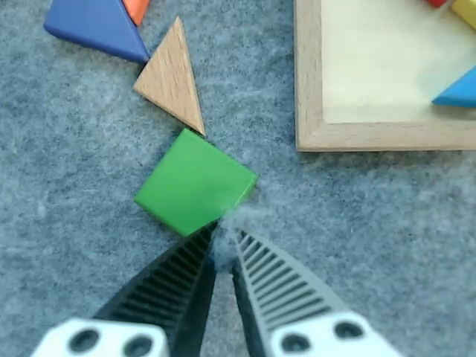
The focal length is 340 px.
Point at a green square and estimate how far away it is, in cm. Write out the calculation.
Location: (195, 180)
Opposite edges: (168, 226), (222, 151)
Size in the image = √((222 − 168)² + (226 − 151)²) = 92 px
Actual size ≈ 3.5 cm
Depth = focal length × actual size ÷ size in the image = 340 × 3.5 ÷ 92 = 12.9 cm
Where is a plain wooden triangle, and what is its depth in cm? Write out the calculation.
Location: (173, 77)
Opposite edges: (133, 88), (193, 75)
Size in the image = √((193 − 133)² + (88 − 75)²) = 61 px
Actual size ≈ 2.5 cm
Depth = focal length × actual size ÷ size in the image = 340 × 2.5 ÷ 61 = 13.9 cm
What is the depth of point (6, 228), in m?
0.14
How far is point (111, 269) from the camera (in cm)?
13.8
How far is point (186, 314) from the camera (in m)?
0.08
